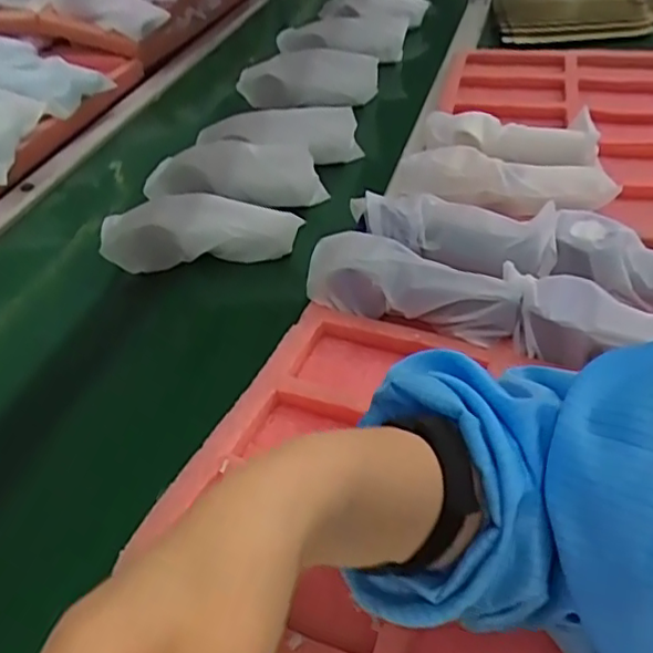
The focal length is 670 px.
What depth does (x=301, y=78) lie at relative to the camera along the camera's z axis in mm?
882

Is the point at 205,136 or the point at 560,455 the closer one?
the point at 560,455

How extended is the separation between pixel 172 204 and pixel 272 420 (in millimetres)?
259

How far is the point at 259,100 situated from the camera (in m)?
0.893

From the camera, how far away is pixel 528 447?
0.314 meters

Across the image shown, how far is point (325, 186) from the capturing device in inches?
29.02

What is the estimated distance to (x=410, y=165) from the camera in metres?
0.655

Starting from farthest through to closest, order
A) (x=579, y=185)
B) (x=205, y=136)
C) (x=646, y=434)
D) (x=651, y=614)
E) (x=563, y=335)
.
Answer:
(x=205, y=136), (x=579, y=185), (x=563, y=335), (x=646, y=434), (x=651, y=614)

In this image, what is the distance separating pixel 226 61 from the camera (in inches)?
49.94

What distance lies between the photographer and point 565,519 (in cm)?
28.7

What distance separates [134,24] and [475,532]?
921 millimetres

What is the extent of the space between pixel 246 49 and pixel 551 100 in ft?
2.196

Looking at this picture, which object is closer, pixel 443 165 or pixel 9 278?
pixel 443 165

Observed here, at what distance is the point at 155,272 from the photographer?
2.159 ft

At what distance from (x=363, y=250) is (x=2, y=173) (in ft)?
1.495

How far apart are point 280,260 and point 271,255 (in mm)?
13

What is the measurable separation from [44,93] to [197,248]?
356mm

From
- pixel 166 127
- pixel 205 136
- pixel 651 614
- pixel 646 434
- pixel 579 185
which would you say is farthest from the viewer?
pixel 166 127

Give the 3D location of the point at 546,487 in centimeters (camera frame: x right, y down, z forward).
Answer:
(9.9, 7.3, 30.0)

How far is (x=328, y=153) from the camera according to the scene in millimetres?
791

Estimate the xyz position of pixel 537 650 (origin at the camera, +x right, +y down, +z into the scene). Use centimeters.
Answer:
(11.0, 16.9, 34.7)

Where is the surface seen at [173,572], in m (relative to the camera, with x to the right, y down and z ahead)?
(-0.047, 0.076, 0.206)

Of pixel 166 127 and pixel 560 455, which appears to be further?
pixel 166 127
